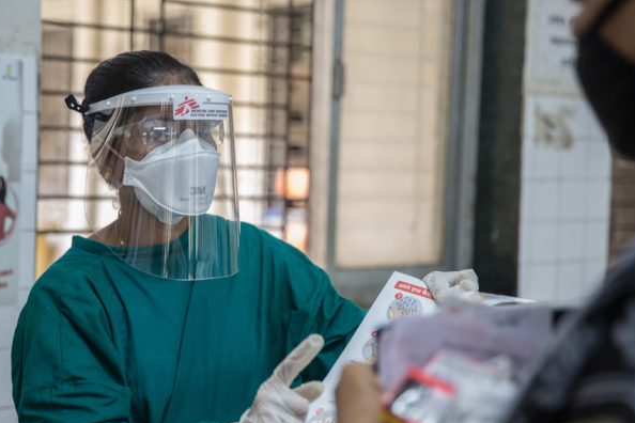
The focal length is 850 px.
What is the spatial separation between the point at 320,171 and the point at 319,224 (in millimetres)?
210

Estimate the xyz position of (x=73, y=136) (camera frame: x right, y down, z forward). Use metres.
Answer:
(-1.32, -0.41, 4.57)

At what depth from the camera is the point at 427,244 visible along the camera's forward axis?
369 centimetres

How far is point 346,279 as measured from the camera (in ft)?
11.1

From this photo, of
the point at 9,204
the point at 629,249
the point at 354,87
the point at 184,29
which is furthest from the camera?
the point at 184,29

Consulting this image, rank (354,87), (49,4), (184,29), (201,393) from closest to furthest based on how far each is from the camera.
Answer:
(201,393), (354,87), (184,29), (49,4)

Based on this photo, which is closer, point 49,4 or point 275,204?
point 275,204

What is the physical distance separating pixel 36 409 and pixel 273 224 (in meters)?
2.07

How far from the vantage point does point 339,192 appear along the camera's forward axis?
11.1 ft

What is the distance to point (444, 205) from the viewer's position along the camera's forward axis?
3.69m

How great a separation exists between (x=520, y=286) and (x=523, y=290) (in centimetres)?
3

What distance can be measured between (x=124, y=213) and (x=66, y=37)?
10.9 feet

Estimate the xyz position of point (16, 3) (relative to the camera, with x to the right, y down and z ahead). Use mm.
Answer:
(-889, -614, 2489)

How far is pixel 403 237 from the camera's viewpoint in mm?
3608

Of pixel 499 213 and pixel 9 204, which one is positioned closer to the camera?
pixel 9 204

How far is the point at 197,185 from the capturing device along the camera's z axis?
1.71 meters

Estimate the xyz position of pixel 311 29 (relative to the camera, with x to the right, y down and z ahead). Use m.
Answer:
(-0.02, -0.71, 3.30)

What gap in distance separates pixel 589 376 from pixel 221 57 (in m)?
5.98

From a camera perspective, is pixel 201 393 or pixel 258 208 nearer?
pixel 201 393

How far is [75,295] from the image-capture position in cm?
153

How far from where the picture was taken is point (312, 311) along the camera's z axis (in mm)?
1764

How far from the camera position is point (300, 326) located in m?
1.76

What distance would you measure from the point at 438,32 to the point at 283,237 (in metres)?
1.10
